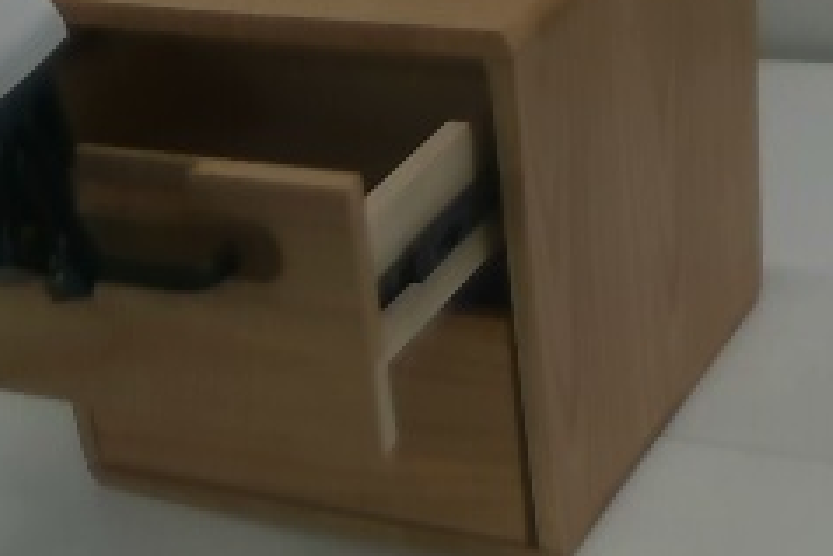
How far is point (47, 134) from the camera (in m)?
0.981
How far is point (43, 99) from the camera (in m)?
1.002
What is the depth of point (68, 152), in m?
1.016
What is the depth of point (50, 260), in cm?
97.9
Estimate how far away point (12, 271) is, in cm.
95.5
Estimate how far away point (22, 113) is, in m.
0.918
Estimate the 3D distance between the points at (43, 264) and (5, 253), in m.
0.041
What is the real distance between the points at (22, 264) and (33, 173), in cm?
4.2
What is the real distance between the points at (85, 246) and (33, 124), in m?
0.090
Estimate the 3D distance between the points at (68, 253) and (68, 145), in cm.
5.4
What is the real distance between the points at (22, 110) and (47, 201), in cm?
6.2
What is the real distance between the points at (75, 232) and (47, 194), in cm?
6.0
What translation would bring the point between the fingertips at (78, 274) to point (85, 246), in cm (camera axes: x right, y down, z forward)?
0.4, -1.3, -0.4
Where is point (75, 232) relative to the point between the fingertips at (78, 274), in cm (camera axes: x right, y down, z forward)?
0.0, -1.9, -1.3
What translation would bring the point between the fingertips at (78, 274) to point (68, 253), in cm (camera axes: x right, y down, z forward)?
0.0, -0.6, -3.8
